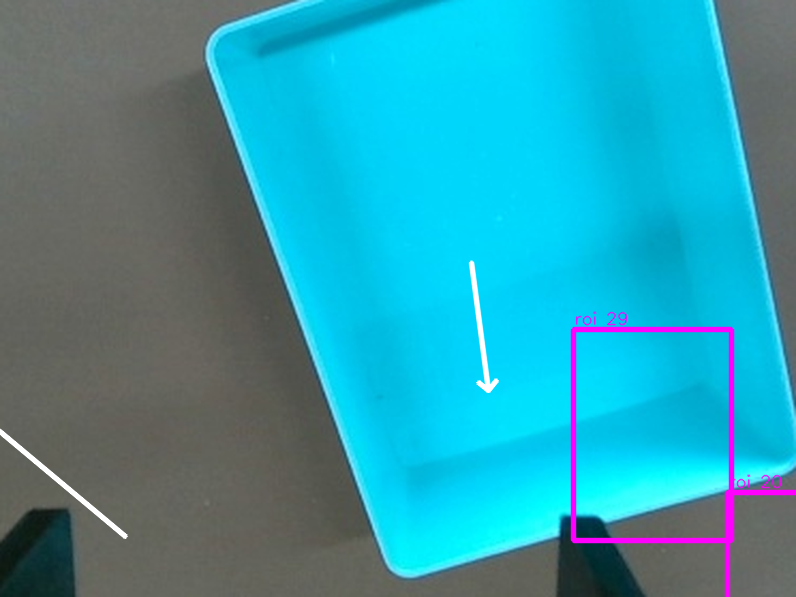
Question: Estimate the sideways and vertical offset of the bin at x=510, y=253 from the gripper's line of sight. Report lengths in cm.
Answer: Go 9.9 cm right and 0.4 cm up.

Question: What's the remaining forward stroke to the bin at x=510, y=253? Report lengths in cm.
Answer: Roughly 36.5 cm ahead of the tips.

